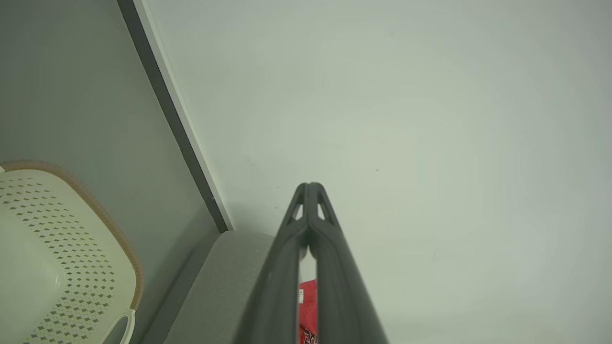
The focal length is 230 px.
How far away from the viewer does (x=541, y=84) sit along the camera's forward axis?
1.473 feet

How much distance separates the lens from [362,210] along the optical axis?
710 mm

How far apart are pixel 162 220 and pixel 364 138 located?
0.614 meters

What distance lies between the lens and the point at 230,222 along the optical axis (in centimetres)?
82.7

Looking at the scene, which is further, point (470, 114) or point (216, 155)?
point (216, 155)

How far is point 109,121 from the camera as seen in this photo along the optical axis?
49.7 cm

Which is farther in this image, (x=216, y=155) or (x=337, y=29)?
(x=216, y=155)

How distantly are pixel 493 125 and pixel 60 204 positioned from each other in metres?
0.793

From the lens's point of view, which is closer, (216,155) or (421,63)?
(421,63)

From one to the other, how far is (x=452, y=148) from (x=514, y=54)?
218mm

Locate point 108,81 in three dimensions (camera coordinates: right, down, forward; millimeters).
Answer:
(-451, -225, 495)

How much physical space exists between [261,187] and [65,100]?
48.6cm

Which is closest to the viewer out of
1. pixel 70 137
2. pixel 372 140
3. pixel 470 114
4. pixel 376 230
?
pixel 70 137

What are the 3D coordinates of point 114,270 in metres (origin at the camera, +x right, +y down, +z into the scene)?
(-0.319, 0.148, 0.361)

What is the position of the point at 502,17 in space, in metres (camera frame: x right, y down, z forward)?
(0.378, -0.319, 0.425)

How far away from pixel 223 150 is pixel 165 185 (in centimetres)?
19.6

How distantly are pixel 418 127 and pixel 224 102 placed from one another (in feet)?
1.613

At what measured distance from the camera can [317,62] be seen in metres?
0.539

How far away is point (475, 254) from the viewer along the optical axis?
0.726 m

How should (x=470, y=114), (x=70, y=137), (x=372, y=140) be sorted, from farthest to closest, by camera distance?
(x=372, y=140) > (x=470, y=114) > (x=70, y=137)

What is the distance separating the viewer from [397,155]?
604mm

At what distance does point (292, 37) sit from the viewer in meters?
0.511

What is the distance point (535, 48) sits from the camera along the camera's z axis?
1.417ft
